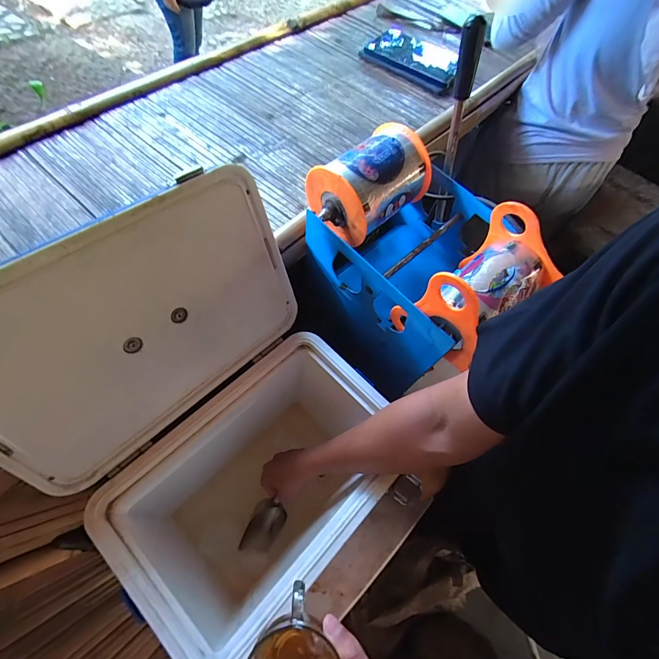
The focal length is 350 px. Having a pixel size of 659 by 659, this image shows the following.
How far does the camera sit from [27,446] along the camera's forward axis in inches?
13.69

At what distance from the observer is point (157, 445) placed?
451mm

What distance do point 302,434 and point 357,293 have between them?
37.4cm

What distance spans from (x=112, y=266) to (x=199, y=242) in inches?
3.78

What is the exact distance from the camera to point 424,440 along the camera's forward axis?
1.241 ft

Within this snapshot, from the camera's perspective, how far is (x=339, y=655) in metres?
0.274

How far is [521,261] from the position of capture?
0.425m

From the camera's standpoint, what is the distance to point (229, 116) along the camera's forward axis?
26.26 inches

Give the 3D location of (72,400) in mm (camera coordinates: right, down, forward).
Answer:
(-269, 75, 368)

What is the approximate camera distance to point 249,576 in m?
0.602

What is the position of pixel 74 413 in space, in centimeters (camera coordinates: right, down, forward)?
(-27.1, 8.9, 37.2)

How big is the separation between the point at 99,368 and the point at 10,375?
7.0 centimetres

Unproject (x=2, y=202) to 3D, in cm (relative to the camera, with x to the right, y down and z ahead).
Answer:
(-49.4, -19.2, 53.0)

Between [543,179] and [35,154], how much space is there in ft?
3.564

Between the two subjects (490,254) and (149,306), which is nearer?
(149,306)

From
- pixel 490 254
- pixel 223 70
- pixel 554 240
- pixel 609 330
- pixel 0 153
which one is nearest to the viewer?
pixel 609 330

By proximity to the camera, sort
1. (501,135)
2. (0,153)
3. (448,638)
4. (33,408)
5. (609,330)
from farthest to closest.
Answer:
(448,638) > (501,135) > (0,153) > (33,408) > (609,330)

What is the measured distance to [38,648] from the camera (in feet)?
1.537

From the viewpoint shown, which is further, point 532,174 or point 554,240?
point 554,240

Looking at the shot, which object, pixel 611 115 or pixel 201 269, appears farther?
pixel 611 115

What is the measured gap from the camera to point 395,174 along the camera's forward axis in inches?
18.43

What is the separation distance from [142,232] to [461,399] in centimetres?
35.1

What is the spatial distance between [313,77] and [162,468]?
2.610ft
